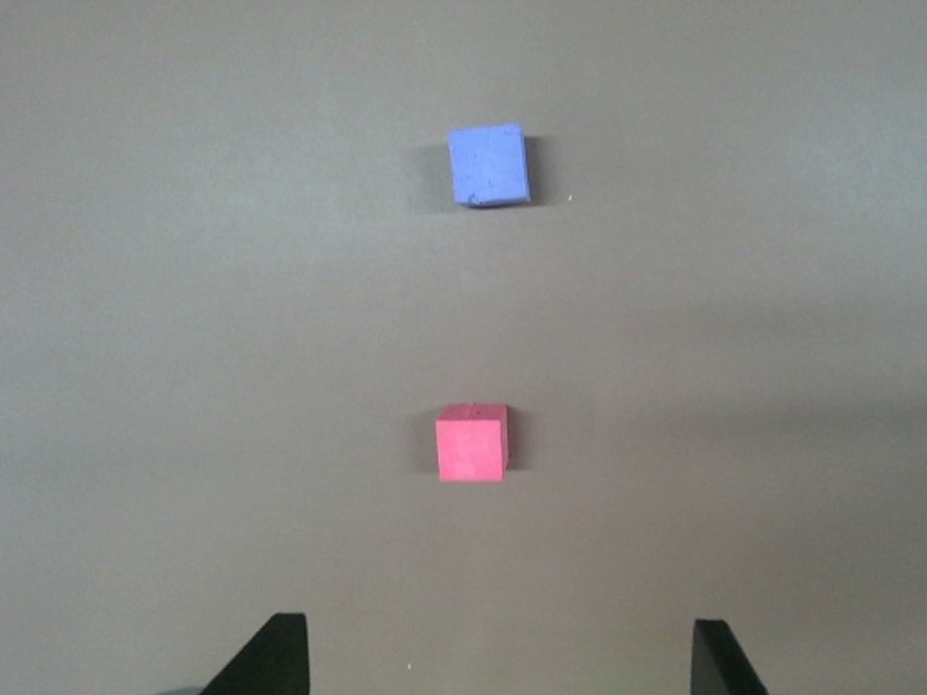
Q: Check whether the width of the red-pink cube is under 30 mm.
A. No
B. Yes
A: A.
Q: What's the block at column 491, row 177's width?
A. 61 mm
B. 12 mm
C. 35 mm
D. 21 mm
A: A.
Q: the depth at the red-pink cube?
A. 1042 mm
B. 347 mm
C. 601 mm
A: C.
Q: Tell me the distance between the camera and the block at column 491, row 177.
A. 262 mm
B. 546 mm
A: B.
